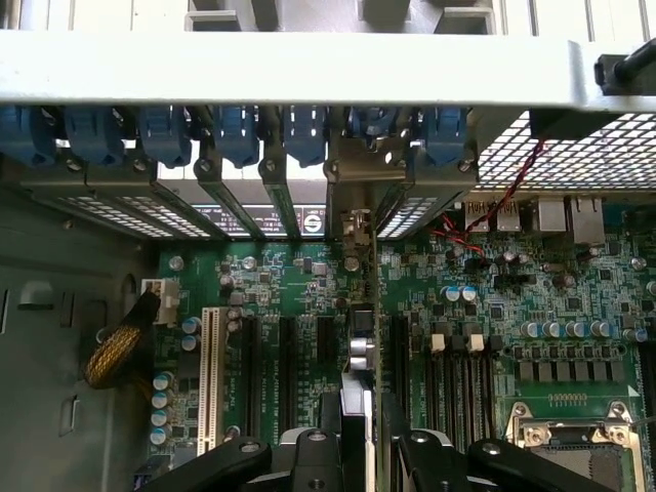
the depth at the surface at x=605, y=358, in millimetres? Approx. 226 mm
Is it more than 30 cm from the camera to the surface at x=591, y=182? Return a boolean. False
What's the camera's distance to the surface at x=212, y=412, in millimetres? Approx. 210 mm
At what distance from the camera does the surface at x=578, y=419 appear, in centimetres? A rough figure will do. Approx. 22 cm
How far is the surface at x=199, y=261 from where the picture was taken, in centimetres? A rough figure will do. Approx. 23 cm
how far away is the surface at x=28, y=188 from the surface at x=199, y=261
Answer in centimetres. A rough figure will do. Approx. 11 cm
